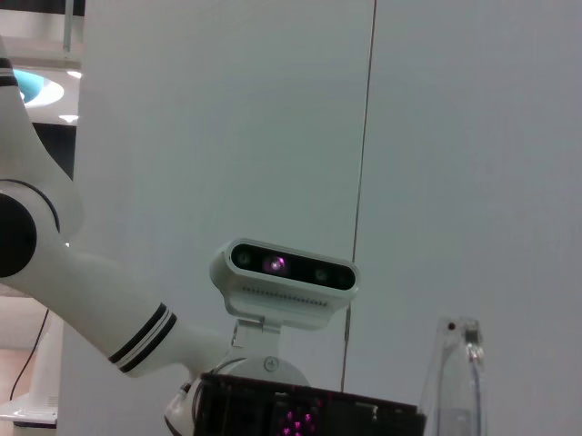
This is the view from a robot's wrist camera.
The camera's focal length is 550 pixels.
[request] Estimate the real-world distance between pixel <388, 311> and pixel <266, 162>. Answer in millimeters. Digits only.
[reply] 272
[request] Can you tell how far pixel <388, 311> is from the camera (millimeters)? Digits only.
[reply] 781
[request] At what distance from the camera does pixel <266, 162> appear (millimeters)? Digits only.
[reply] 772
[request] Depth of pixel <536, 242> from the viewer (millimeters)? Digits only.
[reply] 779
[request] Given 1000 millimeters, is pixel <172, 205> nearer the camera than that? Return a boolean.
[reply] True
